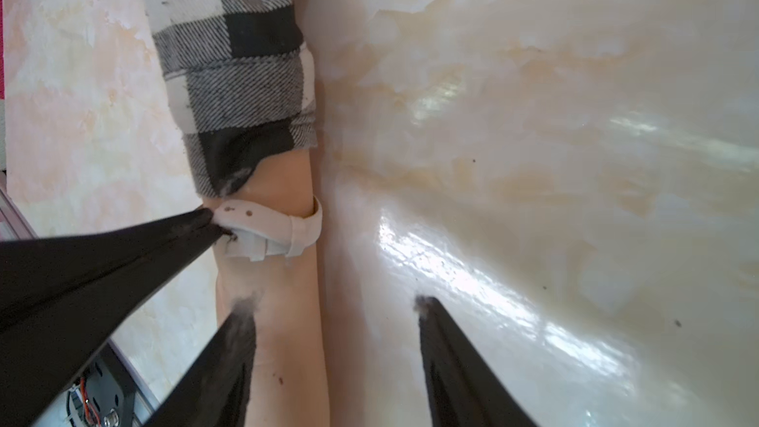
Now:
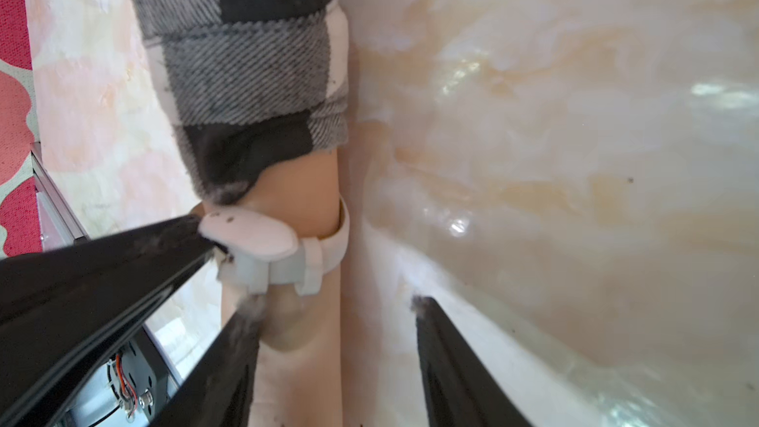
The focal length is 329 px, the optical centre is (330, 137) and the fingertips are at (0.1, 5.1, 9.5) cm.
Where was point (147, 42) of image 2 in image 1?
[172, 74]
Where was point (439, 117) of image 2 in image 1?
[361, 126]
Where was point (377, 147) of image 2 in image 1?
[323, 151]
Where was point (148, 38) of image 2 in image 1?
[172, 71]
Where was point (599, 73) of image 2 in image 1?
[452, 93]
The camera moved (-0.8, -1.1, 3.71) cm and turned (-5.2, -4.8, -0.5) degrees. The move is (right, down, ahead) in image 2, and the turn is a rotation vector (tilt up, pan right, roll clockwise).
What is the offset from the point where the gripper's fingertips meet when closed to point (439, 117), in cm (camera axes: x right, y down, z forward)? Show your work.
In image 1: (361, 126)
Lens distortion: small
Without the rotation = (361, 126) rotated by (5.2, 4.8, 0.5) degrees = (390, 96)
Disparity in x = 390 - 439 = -49 px
Pixels from centre = 390 - 330 = 60 px
Depth = (focal length × move right - pixels from centre × move ahead) / disparity = (329 × (-0.8) - 60 × 3.71) / (-49) = (-263.2 - 222.6) / (-49) = -485.8 / (-49) = 9.9 cm
Right of the camera = (x - centre x) × depth / focal length = (439 - 330) × 9.9 / 329 = 3.3 cm
Down from the camera = (y - centre y) × depth / focal length = (117 - 137) × 9.9 / 329 = -0.6 cm
From the fingertips = (right, down, depth) - fingertips = (3.3, -0.6, 9.9) - (0.1, 5.1, 9.5) = (3.2, -5.7, 0.4) cm
Between the fingers? no
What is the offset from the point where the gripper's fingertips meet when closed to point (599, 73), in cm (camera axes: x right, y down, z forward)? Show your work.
In image 1: (452, 93)
Lens distortion: small
Without the rotation = (452, 93) rotated by (5.2, 4.8, 0.5) degrees = (487, 61)
Disparity in x = 487 - 599 = -112 px
Pixels from centre = 487 - 330 = 157 px
Depth = (focal length × move right - pixels from centre × move ahead) / disparity = (329 × (-0.8) - 157 × 3.71) / (-112) = (-263.2 - 582.47) / (-112) = -845.67 / (-112) = 7.6 cm
Right of the camera = (x - centre x) × depth / focal length = (599 - 330) × 7.6 / 329 = 6.2 cm
Down from the camera = (y - centre y) × depth / focal length = (73 - 137) × 7.6 / 329 = -1.5 cm
From the fingertips = (right, down, depth) - fingertips = (6.2, -1.5, 7.6) - (0.1, 5.1, 9.5) = (6.1, -6.6, -1.9) cm
Between the fingers? no
